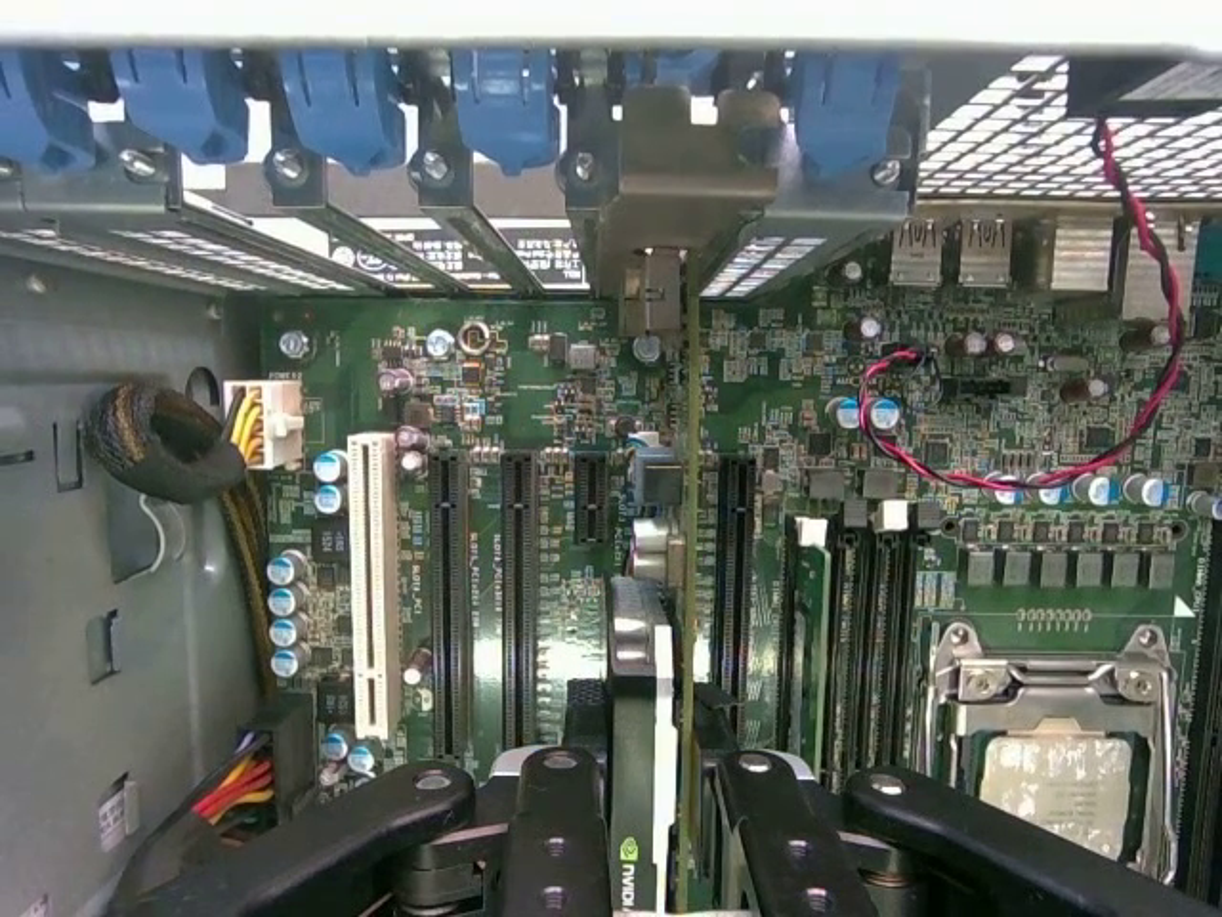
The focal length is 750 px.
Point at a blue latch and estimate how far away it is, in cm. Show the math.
Position in the image: (506, 98)
Opposite edges: (458, 113), (553, 107)
Size in pixels = √((553 − 458)² + (113 − 107)²) = 95 px
Actual size ≈ 1.2 cm
Distance = focal length × actual size ÷ size in pixels = 750 × 1.2 ÷ 95 = 9.5 cm
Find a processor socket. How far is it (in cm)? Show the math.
Position in the image: (1051, 746)
Opposite edges: (917, 750), (1171, 752)
Size in pixels = √((1171 − 917)² + (752 − 750)²) = 254 px
Actual size ≈ 7.4 cm
Distance = focal length × actual size ÷ size in pixels = 750 × 7.4 ÷ 254 = 21.9 cm
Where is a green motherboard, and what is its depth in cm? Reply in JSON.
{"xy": [476, 381], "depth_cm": 21.5}
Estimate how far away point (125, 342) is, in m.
0.17
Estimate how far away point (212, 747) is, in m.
0.20
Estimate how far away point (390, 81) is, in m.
0.09
